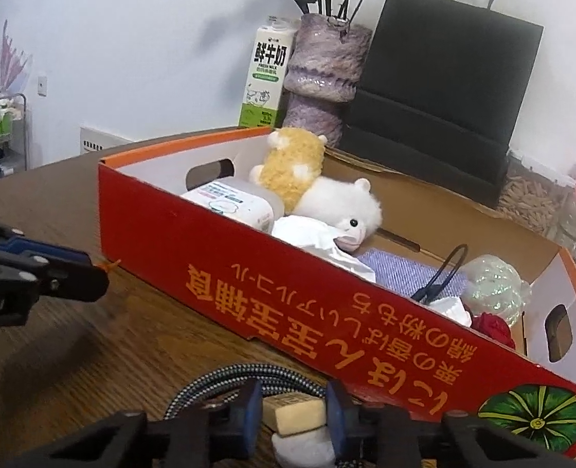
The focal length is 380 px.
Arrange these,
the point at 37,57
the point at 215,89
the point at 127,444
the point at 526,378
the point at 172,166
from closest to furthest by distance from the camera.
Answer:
the point at 127,444, the point at 526,378, the point at 172,166, the point at 215,89, the point at 37,57

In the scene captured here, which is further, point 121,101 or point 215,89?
point 121,101

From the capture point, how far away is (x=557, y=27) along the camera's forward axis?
0.459 m

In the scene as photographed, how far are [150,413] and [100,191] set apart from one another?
0.148 m

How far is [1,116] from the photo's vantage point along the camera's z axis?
1.217 metres

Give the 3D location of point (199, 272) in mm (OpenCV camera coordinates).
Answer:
(-49, 20, 207)

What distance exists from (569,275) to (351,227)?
0.641 ft

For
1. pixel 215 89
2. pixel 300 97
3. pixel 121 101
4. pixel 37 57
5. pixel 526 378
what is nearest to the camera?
pixel 526 378

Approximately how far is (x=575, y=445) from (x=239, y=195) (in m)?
0.269

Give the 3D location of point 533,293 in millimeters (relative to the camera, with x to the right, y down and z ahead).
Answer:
(235, 48, 308)

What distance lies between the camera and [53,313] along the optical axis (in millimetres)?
198

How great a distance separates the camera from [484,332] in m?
0.202

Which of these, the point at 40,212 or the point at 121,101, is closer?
the point at 40,212

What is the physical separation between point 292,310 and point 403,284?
0.433 feet

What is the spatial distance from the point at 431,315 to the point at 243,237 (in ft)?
0.304

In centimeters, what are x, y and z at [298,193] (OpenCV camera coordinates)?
(0.8, -3.5, 32.3)

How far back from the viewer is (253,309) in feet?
0.645

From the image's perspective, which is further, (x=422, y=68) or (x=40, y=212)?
(x=422, y=68)

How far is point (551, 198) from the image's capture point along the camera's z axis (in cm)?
47.2

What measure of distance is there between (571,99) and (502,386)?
602mm

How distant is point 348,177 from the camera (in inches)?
15.31

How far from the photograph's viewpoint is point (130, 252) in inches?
9.25

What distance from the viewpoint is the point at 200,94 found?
89.4 cm
